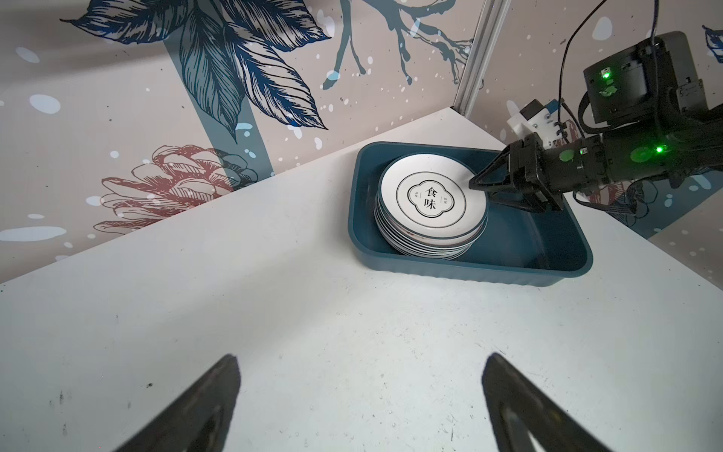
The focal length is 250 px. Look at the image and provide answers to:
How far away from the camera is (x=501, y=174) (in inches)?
16.22

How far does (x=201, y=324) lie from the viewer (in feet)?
1.163

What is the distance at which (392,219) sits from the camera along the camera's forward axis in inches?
16.05

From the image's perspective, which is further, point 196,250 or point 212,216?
point 212,216

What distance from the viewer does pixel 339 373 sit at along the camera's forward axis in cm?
32.6

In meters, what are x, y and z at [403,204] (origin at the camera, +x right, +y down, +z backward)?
(0.074, -0.025, -0.435)

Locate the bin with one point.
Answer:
(508, 266)

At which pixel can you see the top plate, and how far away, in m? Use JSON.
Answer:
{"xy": [430, 203], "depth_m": 0.434}

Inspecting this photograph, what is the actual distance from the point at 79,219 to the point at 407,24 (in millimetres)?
666

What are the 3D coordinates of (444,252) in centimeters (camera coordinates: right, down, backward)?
(12.9, 4.6, -38.8)

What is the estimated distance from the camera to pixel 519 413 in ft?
0.244

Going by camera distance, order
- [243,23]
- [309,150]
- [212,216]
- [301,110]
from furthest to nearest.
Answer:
[309,150] > [301,110] > [212,216] > [243,23]

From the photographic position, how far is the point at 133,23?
1.030 feet

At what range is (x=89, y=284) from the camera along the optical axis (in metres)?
0.382

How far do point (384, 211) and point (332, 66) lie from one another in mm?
287

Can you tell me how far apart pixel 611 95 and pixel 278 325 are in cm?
46.2

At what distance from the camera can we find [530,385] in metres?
0.076

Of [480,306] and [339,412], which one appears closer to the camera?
[339,412]

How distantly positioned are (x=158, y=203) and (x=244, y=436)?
384mm
